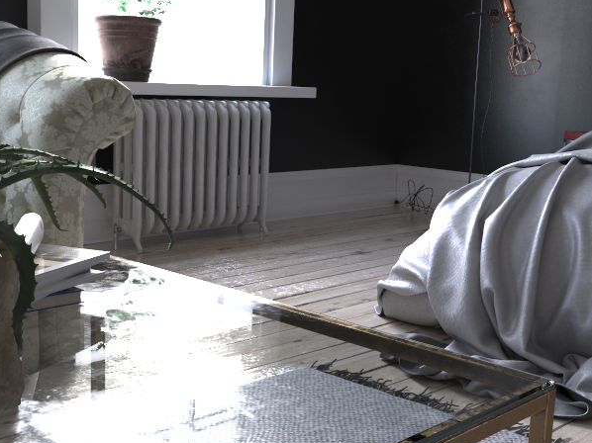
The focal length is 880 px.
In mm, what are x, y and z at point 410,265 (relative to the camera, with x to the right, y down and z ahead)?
(439, 169, 3377)

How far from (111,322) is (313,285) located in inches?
111

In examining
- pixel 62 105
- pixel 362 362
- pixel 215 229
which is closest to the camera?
pixel 362 362

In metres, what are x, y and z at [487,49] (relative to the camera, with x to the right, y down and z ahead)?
(1.38, -1.24, 6.33)

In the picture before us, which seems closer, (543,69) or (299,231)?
(299,231)

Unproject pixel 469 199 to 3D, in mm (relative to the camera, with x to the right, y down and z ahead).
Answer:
(671, -86, 3396)

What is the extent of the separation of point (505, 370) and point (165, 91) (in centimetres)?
387

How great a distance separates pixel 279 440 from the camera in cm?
96

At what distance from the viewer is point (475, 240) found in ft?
10.3

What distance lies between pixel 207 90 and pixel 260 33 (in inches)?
29.8

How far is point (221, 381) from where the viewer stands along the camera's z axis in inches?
44.8

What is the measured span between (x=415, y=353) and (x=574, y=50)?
507 centimetres

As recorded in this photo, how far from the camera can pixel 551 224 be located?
3097mm

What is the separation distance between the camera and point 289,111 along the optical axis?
600cm

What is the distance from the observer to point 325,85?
6231mm

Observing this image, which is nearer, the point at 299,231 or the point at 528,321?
the point at 528,321

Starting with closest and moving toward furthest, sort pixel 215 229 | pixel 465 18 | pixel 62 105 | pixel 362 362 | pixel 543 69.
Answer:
1. pixel 362 362
2. pixel 62 105
3. pixel 215 229
4. pixel 543 69
5. pixel 465 18

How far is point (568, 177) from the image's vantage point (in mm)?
3244

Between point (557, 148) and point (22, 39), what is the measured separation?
398 centimetres

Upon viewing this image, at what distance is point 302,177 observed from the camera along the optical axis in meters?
6.16

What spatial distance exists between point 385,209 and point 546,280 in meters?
3.75

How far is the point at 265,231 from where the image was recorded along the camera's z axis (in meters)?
5.43

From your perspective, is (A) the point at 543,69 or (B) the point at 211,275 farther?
(A) the point at 543,69
